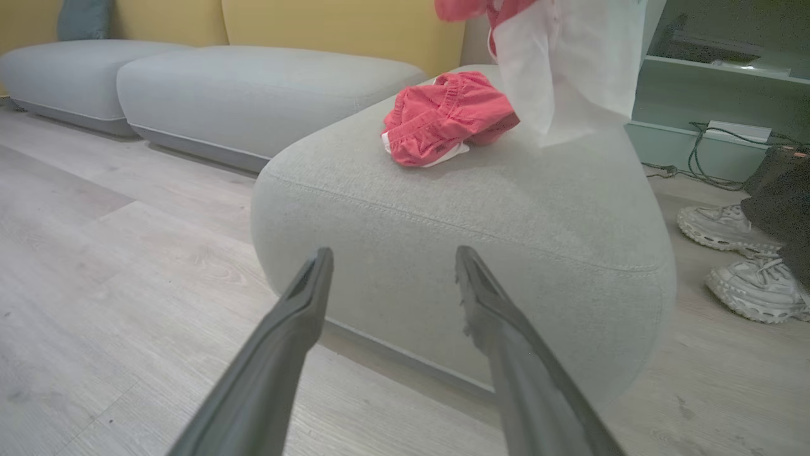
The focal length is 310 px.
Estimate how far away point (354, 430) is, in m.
0.49
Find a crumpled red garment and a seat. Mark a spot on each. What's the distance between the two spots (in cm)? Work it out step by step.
Crumpled red garment: at (447, 116), depth ≈ 39.1 cm
Seat: at (443, 222), depth ≈ 37.0 cm
Offset in the image plane ≈ 13.4 cm
Depth offset = 39.1 - 37.0 = 2.1 cm
Distance = sqrt(offset in the image plane^2 + depth offset^2) = sqrt(13.4^2 + 2.1^2) = 13.6 cm
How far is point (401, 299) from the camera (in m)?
0.42
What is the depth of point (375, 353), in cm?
60.2
